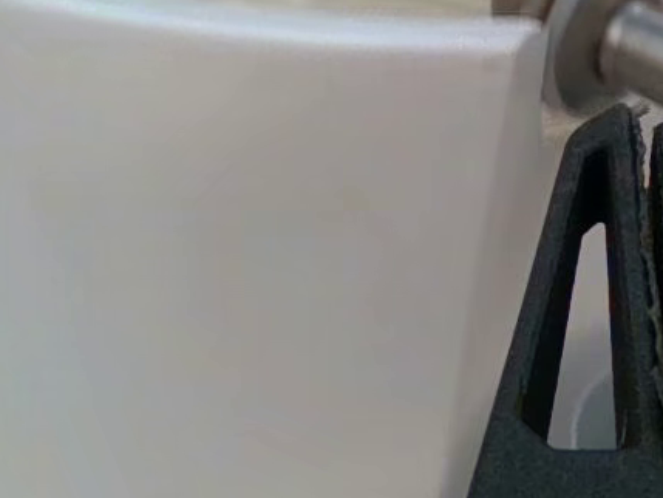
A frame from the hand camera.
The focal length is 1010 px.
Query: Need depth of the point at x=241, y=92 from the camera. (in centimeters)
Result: 17.1 cm
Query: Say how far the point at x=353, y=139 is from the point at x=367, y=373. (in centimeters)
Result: 5.2 cm
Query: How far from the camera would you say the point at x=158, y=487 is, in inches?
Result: 8.7 in
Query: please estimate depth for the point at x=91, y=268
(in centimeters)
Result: 19.4 cm
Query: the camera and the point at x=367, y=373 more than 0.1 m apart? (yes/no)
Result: Yes
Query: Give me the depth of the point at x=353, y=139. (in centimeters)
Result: 17.8 cm
